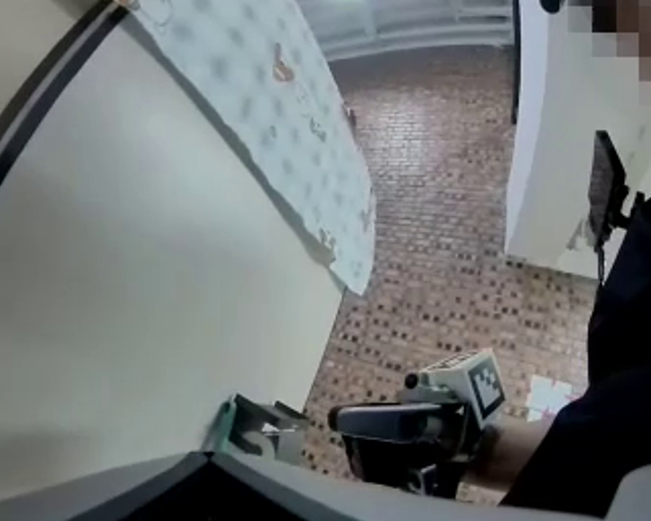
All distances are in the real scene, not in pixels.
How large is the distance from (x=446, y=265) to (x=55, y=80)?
2.69 meters

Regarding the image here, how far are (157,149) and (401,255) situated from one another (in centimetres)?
253.6

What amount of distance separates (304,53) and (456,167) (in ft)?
8.84

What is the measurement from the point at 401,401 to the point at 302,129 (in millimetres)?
523

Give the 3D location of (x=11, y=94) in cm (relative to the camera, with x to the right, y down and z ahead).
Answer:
(-26.1, -16.9, 16.7)

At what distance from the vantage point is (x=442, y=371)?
1.078 feet

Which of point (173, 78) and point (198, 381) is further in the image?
point (198, 381)

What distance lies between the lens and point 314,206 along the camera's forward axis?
665mm

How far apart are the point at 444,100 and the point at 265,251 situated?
141.93 inches

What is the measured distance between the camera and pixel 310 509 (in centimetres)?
6.3

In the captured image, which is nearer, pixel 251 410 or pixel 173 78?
pixel 173 78

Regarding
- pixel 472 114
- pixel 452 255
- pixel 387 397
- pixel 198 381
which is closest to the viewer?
pixel 198 381

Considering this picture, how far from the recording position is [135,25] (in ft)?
0.89

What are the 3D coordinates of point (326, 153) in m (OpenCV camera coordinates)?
(0.010, -0.244, 0.719)

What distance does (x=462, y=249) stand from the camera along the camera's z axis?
261.6 cm

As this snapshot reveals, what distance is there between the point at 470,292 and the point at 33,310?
2655 mm

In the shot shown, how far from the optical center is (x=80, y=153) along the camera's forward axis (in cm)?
23.4

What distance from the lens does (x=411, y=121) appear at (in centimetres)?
336.2

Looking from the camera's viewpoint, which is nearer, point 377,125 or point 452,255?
point 452,255

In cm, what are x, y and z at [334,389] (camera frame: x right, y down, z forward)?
(11.0, 98.6, 231.9)

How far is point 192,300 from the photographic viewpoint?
1.296ft

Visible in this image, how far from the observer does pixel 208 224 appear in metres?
0.41

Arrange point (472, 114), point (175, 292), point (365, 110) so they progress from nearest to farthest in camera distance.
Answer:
point (175, 292), point (472, 114), point (365, 110)
